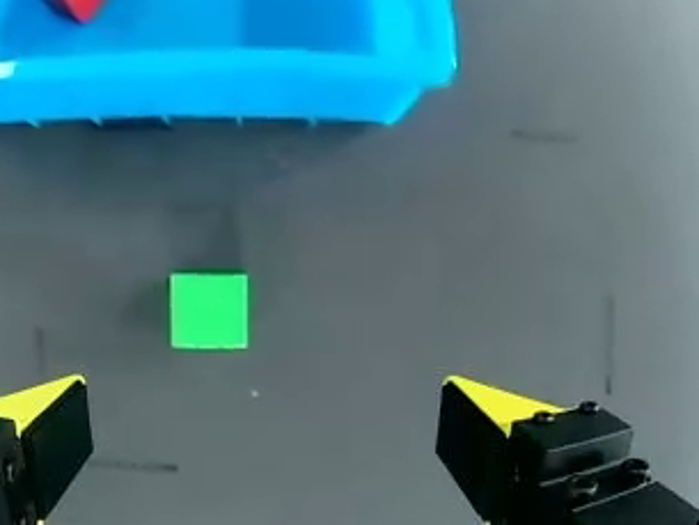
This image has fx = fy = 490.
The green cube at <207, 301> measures 3 cm across.
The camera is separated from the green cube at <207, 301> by 19 cm.
